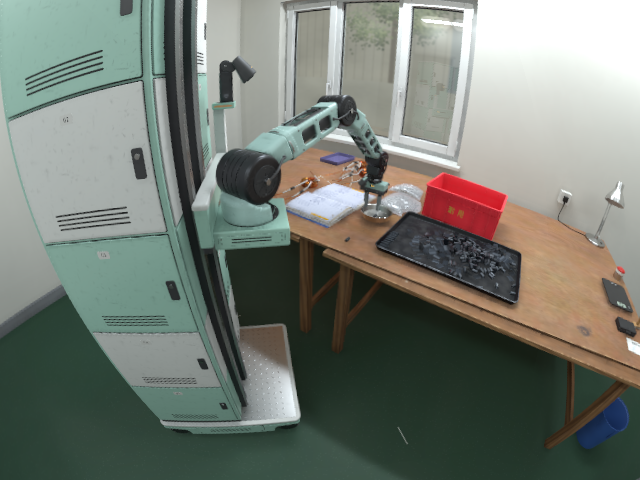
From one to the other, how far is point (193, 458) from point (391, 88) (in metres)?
4.18

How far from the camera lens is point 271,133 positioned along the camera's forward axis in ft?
2.20

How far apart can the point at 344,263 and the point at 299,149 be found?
50.8cm

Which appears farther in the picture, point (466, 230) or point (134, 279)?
point (466, 230)

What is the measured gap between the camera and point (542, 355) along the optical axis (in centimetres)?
145.0

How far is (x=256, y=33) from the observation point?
2216 millimetres

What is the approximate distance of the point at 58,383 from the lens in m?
1.09

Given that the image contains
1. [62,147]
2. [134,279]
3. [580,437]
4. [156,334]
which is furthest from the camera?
[580,437]

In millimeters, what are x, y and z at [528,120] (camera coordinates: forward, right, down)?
(1412, 1337, -766)

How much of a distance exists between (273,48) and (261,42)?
0.17 meters

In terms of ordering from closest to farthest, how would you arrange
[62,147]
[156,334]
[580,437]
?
1. [62,147]
2. [156,334]
3. [580,437]

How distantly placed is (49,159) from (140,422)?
1332mm

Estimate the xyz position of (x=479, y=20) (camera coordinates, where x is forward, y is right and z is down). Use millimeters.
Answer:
(1277, 1019, -1403)

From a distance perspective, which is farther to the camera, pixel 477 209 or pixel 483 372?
pixel 483 372

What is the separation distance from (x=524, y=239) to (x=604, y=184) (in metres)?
0.89

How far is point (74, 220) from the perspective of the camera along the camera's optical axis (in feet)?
1.50

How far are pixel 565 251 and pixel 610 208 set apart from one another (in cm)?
70.1

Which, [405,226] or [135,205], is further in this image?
[405,226]

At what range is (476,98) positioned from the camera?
1.55m

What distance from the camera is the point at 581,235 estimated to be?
1.34m

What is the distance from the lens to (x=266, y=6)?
6.624ft

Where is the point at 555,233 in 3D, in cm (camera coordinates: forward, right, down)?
(133.8, 141.2, -3.9)

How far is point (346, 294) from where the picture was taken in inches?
51.38
